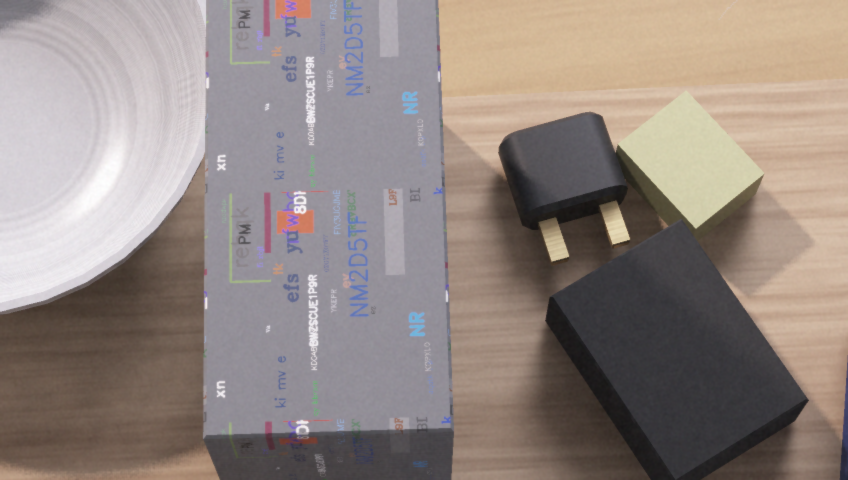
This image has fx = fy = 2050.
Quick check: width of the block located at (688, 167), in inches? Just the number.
1.7

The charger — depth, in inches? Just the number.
27.7

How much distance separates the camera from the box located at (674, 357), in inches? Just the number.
26.5

